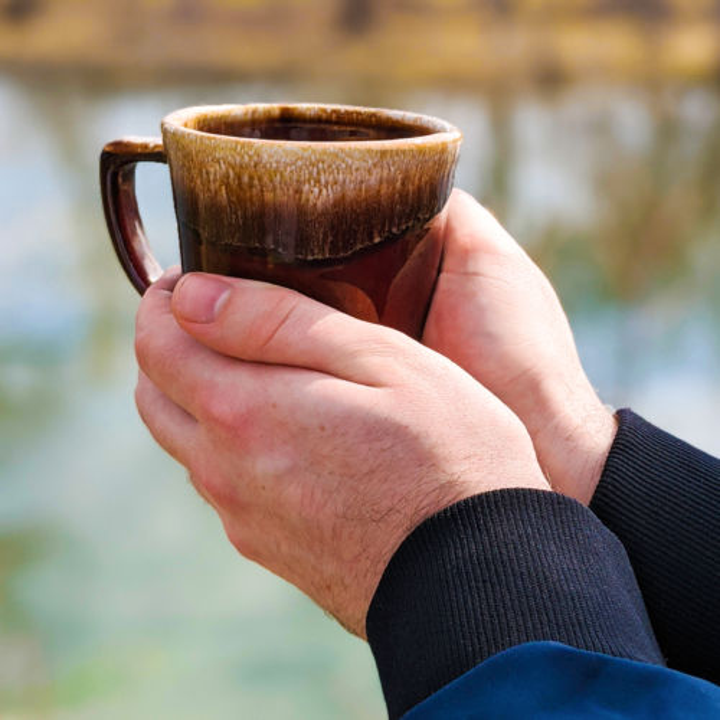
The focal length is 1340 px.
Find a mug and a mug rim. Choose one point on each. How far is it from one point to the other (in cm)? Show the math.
Mug: pixel (295, 202), depth: about 40.1 cm
Mug rim: pixel (398, 117), depth: about 45.8 cm
Gap in the image plane: about 4.8 cm
Depth gap = 45.8 - 40.1 = 5.7 cm
Distance = sqrt(gap in the image plane^2 + depth gap^2) = sqrt(4.8^2 + 5.7^2) = 7.5 cm
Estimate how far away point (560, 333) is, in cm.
53.5
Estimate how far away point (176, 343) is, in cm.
44.7
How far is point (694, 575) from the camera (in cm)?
45.5
